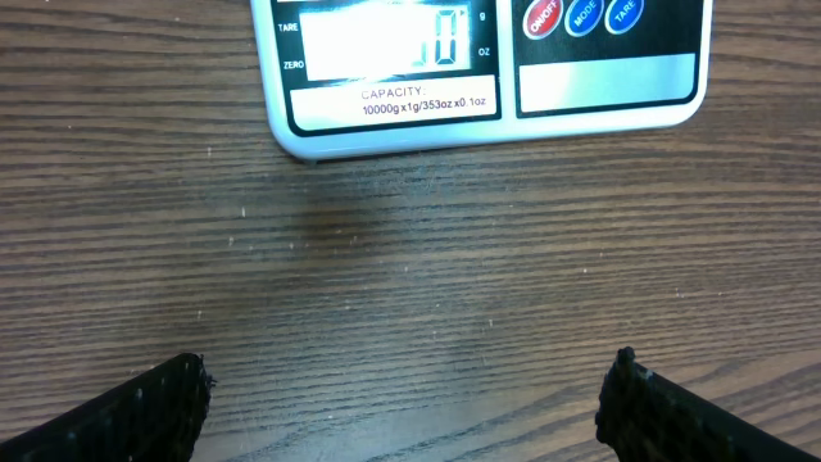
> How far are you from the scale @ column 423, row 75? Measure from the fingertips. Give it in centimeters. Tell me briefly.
Approximately 9.1 centimetres.
